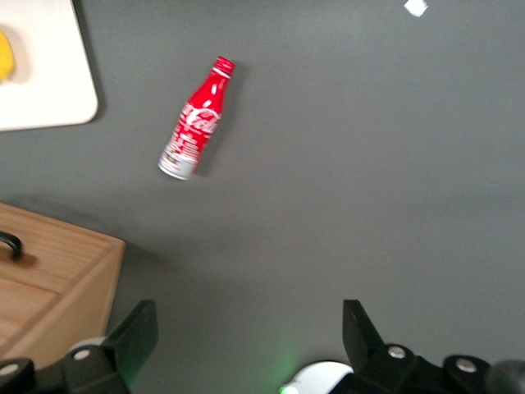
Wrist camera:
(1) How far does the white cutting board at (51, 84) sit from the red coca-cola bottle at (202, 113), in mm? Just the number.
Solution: 242
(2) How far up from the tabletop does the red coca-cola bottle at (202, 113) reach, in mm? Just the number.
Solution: 52
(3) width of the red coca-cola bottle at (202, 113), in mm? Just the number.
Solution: 53
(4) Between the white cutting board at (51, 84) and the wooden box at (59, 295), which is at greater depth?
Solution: white cutting board
